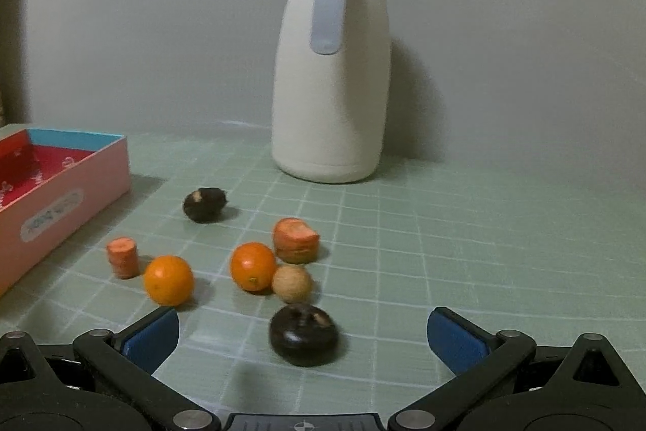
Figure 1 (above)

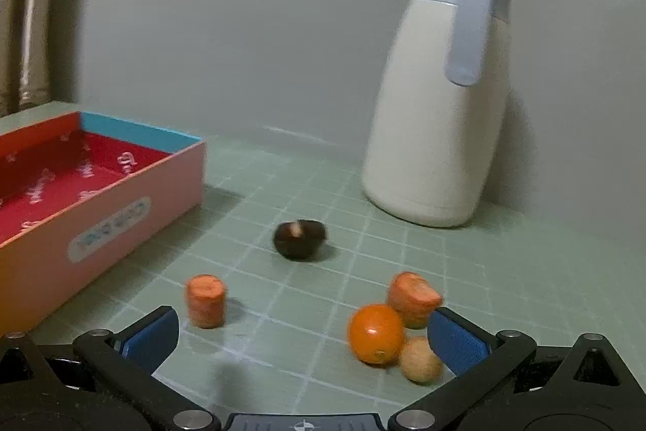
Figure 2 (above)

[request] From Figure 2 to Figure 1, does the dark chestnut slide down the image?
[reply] yes
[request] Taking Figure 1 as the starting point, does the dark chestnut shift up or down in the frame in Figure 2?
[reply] up
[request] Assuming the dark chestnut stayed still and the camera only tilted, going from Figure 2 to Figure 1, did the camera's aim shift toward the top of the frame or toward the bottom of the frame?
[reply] toward the top of the frame
